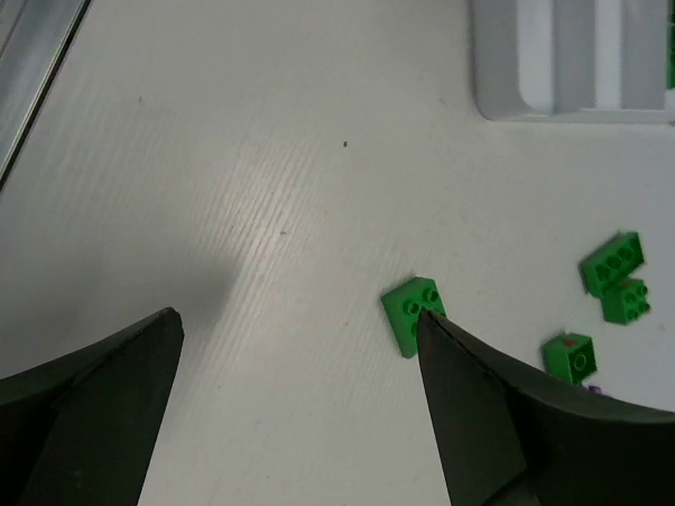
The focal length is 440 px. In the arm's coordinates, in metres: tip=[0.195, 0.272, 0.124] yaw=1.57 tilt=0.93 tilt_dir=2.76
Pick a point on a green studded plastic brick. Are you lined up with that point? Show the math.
Green studded plastic brick: pixel (569, 353)
Where the gripper would land if it went straight down: (218, 291)
Offset right in the picture ≈ 0.273 m
Offset up in the picture ≈ -0.056 m
Picture right, in the arm's axes = (cos(yaw), sin(yaw)) = (cos(1.57), sin(1.57)) = (0.001, 1.000)
Picture up, in the arm's axes = (-sin(yaw), cos(yaw)) = (-1.000, 0.001)
Move = offset right × picture right + offset up × picture up = 0.273 × (0.001, 1.000) + (-0.056) × (-1.000, 0.001) = (0.056, 0.273) m
Target = tip + move = (0.195, 0.272) + (0.056, 0.273) = (0.251, 0.545) m
Length of the move = √(0.056² + 0.273²) = 0.279 m
Lined up (within 0.02 m)? 0.279 ≥ 0.02, so no
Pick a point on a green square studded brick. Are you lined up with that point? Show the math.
Green square studded brick: pixel (626, 303)
Where the gripper would land if it went straight down: (218, 291)
Offset right in the picture ≈ 0.339 m
Offset up in the picture ≈ -0.018 m
Picture right, in the arm's axes = (cos(yaw), sin(yaw)) = (cos(1.57), sin(1.57)) = (0.001, 1.000)
Picture up, in the arm's axes = (-sin(yaw), cos(yaw)) = (-1.000, 0.001)
Move = offset right × picture right + offset up × picture up = 0.339 × (0.001, 1.000) + (-0.018) × (-1.000, 0.001) = (0.018, 0.339) m
Target = tip + move = (0.195, 0.272) + (0.018, 0.339) = (0.213, 0.611) m
Length of the move = √(0.018² + 0.339²) = 0.339 m
Lined up (within 0.02 m)? 0.339 ≥ 0.02, so no
